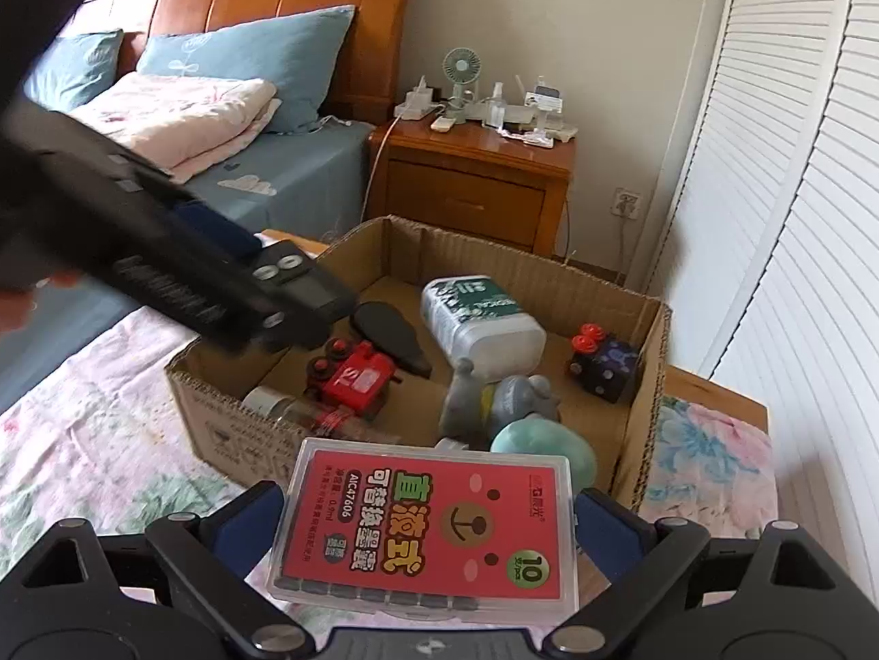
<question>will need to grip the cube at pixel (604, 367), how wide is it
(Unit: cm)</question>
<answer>Just about 5.2 cm.</answer>
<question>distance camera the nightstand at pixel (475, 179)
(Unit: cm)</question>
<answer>That's 108.9 cm.</answer>
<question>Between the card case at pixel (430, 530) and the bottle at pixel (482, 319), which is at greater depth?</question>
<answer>Farther: the bottle</answer>
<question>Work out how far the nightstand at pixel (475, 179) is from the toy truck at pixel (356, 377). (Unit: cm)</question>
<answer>It comes to 90.9 cm.</answer>
